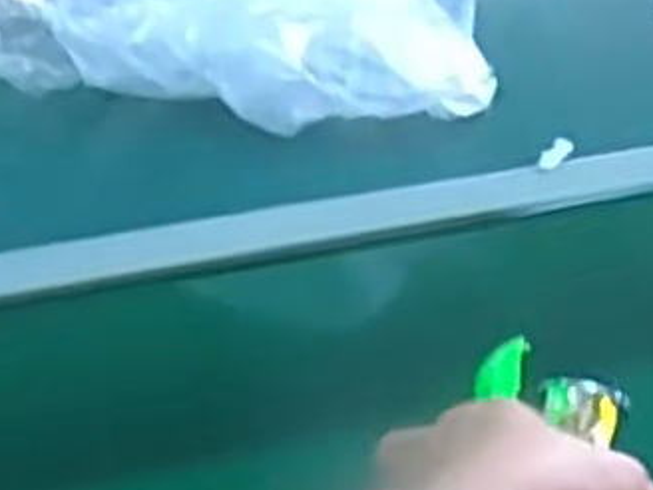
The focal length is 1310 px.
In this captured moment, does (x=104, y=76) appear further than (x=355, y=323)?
No

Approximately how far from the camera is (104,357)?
1.073 metres

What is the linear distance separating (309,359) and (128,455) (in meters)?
0.173

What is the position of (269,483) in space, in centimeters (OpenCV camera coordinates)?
(-4.9, 20.4, 111.0)

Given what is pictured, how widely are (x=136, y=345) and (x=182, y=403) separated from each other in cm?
6.4

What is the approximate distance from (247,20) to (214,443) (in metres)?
0.378

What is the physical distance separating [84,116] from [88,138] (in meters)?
0.019

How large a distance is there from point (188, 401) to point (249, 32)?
1.111 ft

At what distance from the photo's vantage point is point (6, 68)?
100.8 centimetres

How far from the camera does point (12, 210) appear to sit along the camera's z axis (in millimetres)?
1108

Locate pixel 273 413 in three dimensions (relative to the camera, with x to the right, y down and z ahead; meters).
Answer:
(-0.045, 0.143, 1.101)

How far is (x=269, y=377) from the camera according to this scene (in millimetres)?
1096

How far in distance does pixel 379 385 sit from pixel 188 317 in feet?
0.552

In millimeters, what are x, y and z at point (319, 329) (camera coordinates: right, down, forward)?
(-6, 70, 1085)

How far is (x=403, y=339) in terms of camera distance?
1056 millimetres

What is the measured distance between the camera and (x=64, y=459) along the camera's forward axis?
107.6 centimetres

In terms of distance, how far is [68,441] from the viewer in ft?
3.534

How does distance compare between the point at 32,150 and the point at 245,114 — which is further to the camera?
the point at 32,150

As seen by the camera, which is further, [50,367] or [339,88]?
[50,367]

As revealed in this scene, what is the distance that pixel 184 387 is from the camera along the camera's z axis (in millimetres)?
1091

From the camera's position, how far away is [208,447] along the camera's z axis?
1.105 meters
